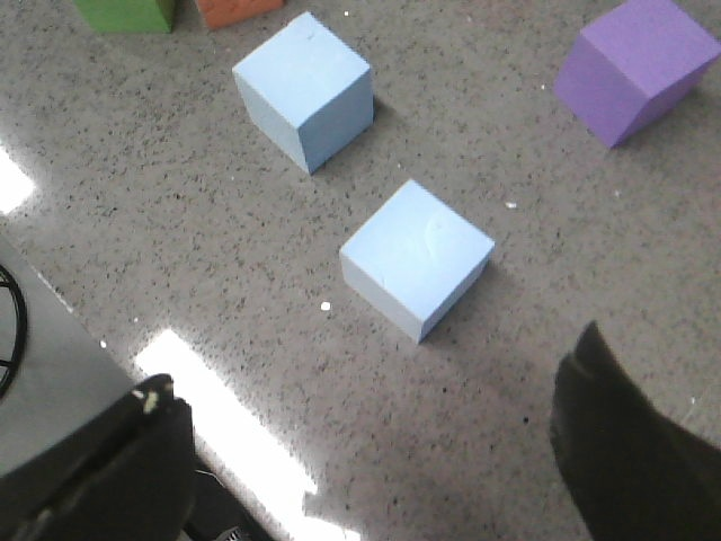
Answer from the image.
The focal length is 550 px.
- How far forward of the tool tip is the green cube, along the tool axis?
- approx. 33.9 centimetres
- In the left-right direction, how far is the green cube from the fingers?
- left: 15.7 centimetres
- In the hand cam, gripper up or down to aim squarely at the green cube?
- up
